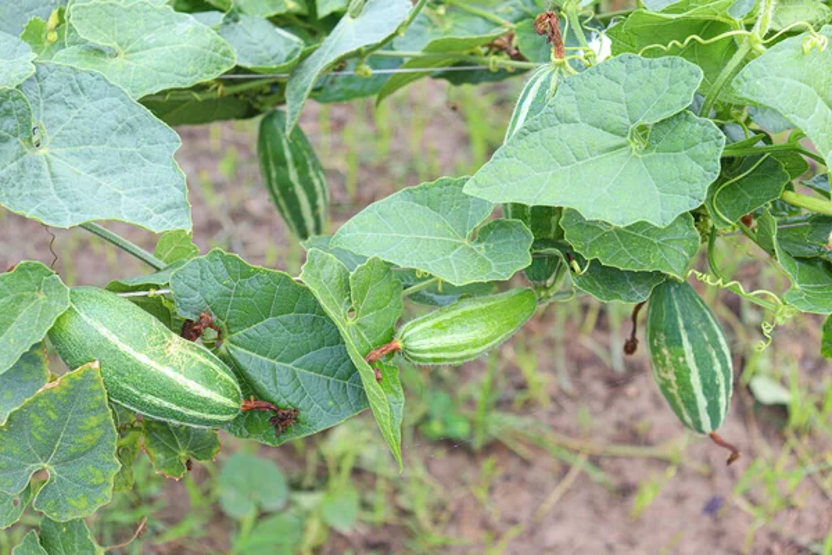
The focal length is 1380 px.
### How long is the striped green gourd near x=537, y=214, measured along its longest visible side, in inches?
Judging from the image, the striped green gourd near x=537, y=214 is about 3.8in long.

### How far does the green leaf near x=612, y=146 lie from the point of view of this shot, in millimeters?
The depth of the green leaf near x=612, y=146 is 570mm.

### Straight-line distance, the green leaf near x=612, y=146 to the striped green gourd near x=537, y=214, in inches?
The straight-line distance between the green leaf near x=612, y=146 and the striped green gourd near x=537, y=214 is 2.9in.

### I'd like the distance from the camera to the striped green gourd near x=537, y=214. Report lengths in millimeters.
The camera is separated from the striped green gourd near x=537, y=214 by 636mm.

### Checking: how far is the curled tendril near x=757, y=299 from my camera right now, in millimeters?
The distance between the lens and the curled tendril near x=757, y=299 is 636mm.

